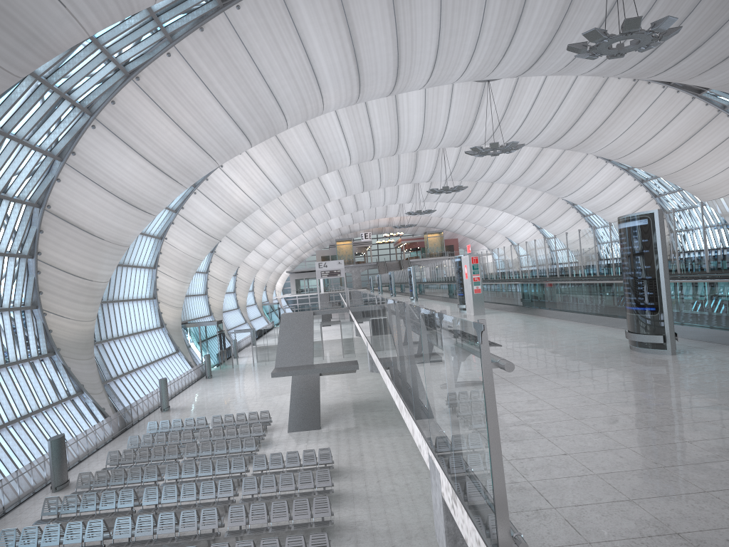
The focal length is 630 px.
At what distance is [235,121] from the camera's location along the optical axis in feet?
96.6

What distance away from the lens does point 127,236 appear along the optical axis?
3140 cm

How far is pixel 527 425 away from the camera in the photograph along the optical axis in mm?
5139

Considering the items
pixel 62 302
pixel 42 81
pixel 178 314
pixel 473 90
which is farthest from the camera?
pixel 178 314

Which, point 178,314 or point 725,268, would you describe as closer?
point 725,268

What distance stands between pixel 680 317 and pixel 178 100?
2275cm

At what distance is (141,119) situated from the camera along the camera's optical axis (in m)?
26.7

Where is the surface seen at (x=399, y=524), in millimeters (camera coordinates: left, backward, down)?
(-884, -16169, 6427)

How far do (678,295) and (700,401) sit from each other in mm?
4889

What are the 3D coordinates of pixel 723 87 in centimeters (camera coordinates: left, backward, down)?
(-2066, -3632, -1067)

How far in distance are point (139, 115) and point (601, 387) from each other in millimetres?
24561

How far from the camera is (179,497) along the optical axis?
18777 millimetres

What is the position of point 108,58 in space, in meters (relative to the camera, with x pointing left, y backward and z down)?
(9.23, -22.77, -7.77)

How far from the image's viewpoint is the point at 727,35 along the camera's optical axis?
99.3ft

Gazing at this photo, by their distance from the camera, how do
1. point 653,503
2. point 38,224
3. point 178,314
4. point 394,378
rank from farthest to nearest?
point 178,314 > point 38,224 > point 394,378 > point 653,503

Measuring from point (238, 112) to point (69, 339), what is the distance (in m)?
13.5

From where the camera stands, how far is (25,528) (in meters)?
15.8

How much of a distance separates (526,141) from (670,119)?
1069 centimetres

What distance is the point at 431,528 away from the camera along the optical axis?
51.6 ft

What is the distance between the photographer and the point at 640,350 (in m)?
8.57

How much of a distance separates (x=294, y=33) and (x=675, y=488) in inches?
1020

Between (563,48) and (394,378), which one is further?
(563,48)
